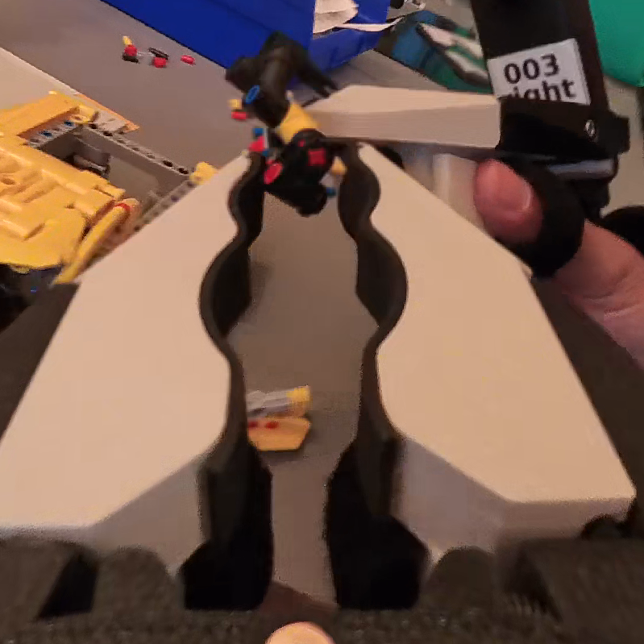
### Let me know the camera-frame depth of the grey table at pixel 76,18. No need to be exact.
The camera sees the grey table at pixel 76,18 at a depth of 48 centimetres.

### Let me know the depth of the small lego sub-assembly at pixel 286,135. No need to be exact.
The camera sees the small lego sub-assembly at pixel 286,135 at a depth of 14 centimetres.

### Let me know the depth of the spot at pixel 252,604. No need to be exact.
The camera sees the spot at pixel 252,604 at a depth of 21 centimetres.

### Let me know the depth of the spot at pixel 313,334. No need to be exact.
The camera sees the spot at pixel 313,334 at a depth of 32 centimetres.

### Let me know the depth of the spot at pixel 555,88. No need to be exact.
The camera sees the spot at pixel 555,88 at a depth of 26 centimetres.

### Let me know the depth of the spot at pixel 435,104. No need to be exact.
The camera sees the spot at pixel 435,104 at a depth of 17 centimetres.

